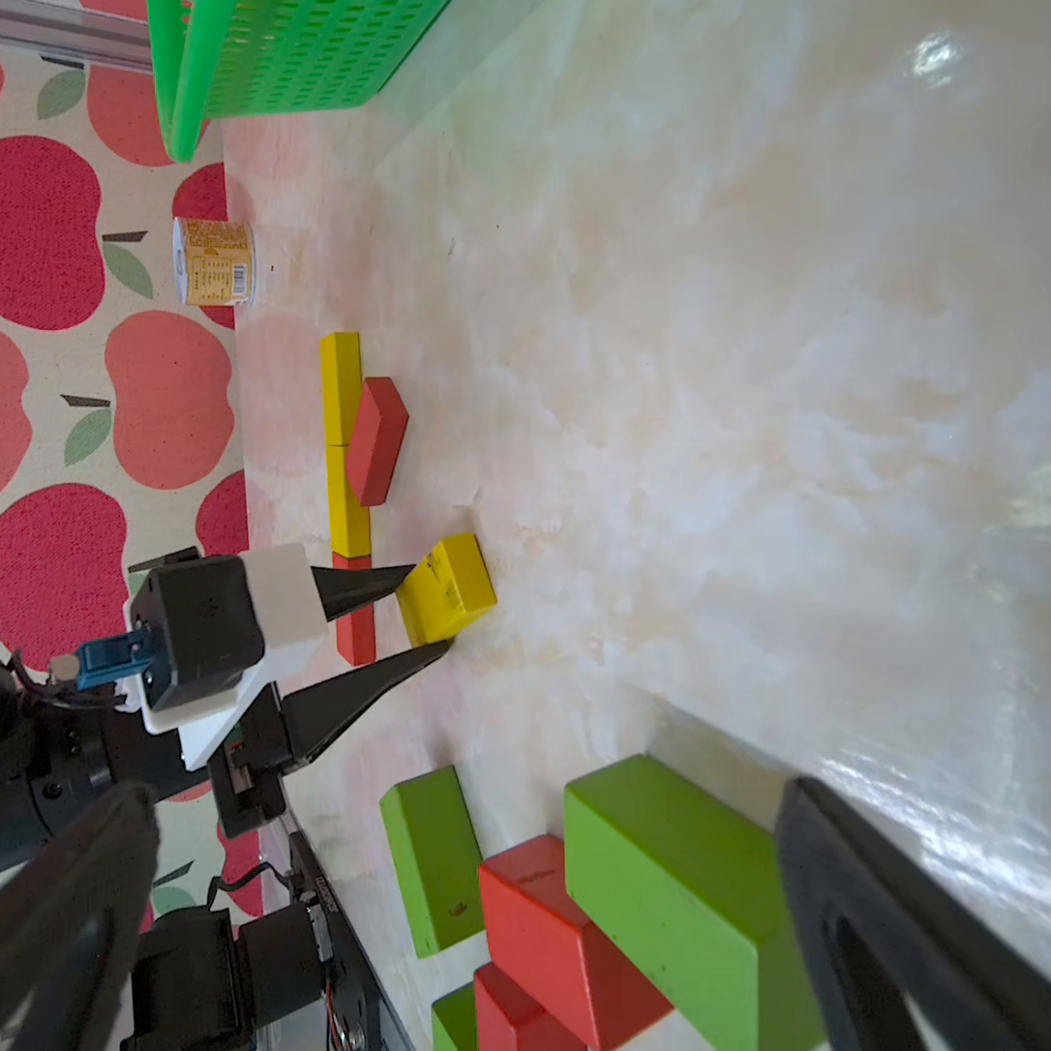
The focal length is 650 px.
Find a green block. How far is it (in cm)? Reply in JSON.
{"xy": [425, 806], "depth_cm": 28.6}
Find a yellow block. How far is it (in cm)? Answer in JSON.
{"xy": [444, 597], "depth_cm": 26.7}
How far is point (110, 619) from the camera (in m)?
0.743
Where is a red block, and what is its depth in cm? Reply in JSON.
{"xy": [379, 428], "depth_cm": 31.6}
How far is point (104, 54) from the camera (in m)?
0.716
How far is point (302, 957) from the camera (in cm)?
47.6
